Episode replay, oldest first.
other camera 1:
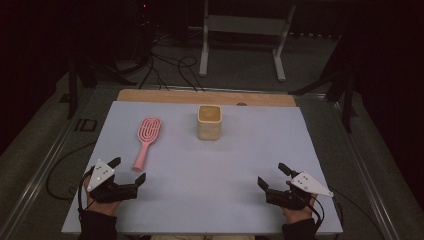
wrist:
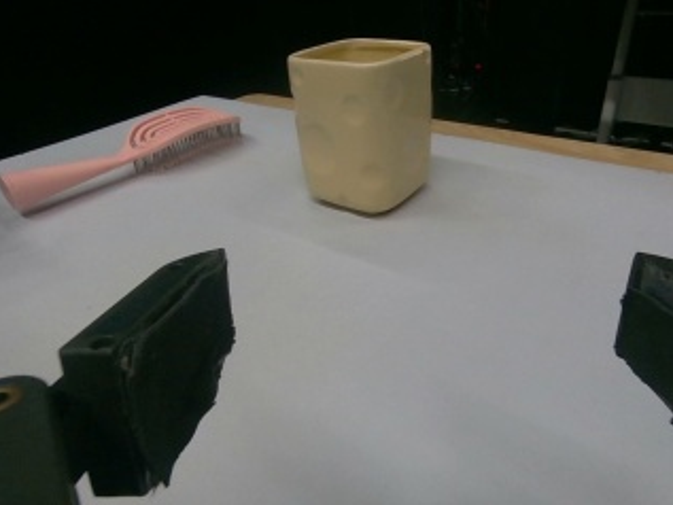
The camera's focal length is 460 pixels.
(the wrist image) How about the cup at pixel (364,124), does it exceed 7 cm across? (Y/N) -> Y
